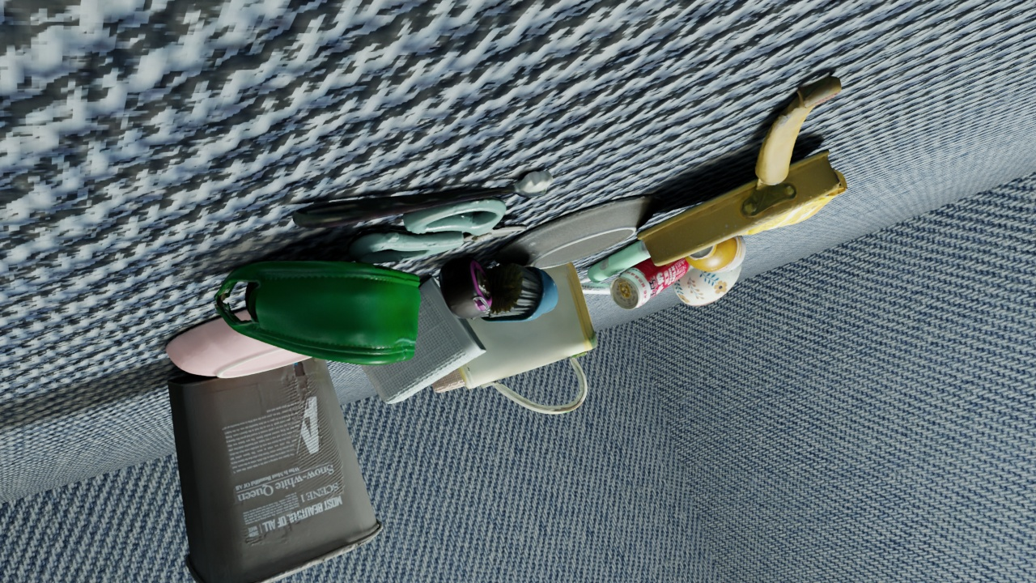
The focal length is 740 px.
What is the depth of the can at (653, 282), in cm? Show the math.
Opposite edges: (618, 305), (685, 259)
Physical size across the view ≈ 11.6 cm
Apparent size = √((685 - 618)² + (305 - 259)²) = 81 px
Depth = focal length · physical size / apparent size = 740 · 11.6 / 81 = 106.0 cm
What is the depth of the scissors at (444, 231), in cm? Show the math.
Opposite edges: (349, 254), (506, 210)
Physical size across the view ≈ 12.4 cm
Apparent size = √((506 - 349)² + (254 - 210)²) = 163 px
Depth = focal length · physical size / apparent size = 740 · 12.4 / 163 = 56.3 cm
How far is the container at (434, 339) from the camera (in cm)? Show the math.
Opposite edges: (370, 382), (464, 319)
Physical size across the view ≈ 11.8 cm
Apparent size = √((464 - 370)² + (382 - 319)²) = 113 px
Depth = focal length · physical size / apparent size = 740 · 11.8 / 113 = 77.3 cm
